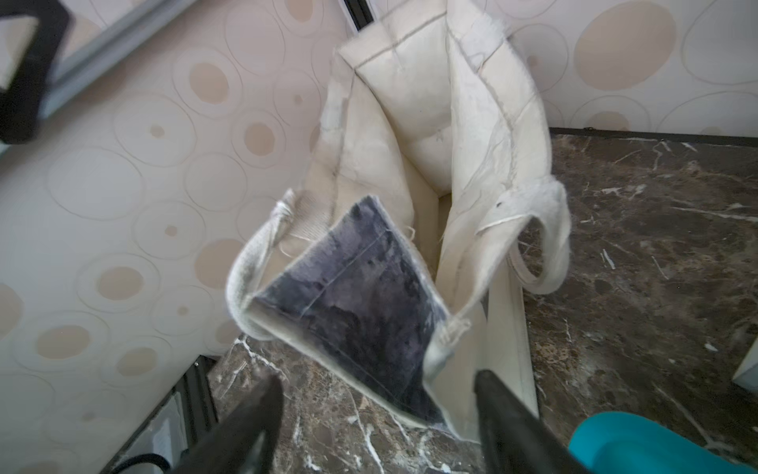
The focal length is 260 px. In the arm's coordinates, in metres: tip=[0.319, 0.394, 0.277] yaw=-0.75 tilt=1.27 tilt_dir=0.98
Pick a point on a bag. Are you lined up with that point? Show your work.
Bag: at (346, 282)
Where the gripper would land if lowered vertically: (498, 460)
Offset right in the image ≈ -0.025 m
Offset up in the image ≈ 0.056 m
Image right, in the arm's axes = (cos(yaw), sin(yaw)) = (cos(-0.75), sin(-0.75)) = (0.732, -0.682)
Image up, in the arm's axes = (-sin(yaw), cos(yaw)) = (0.682, 0.732)
Move = offset right × image right + offset up × image up = -0.025 × (0.732, -0.682) + 0.056 × (0.682, 0.732) = (0.020, 0.058) m
Goal = tip + move = (0.319, 0.394) + (0.020, 0.058) = (0.339, 0.452) m
Distance to move = √(0.020² + 0.058²) = 0.061 m
Lined up (within 0.02 m)? 0.061 ≥ 0.02, so no
